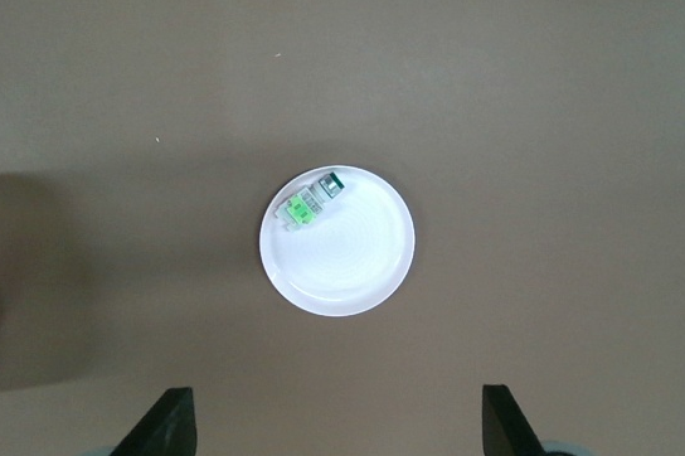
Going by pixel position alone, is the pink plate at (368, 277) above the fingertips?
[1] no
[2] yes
2
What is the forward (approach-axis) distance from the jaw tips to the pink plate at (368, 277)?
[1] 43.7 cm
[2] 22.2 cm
1
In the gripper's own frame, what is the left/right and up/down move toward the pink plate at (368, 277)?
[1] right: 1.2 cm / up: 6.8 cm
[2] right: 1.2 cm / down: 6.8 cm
2
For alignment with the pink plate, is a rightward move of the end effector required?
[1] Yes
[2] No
1
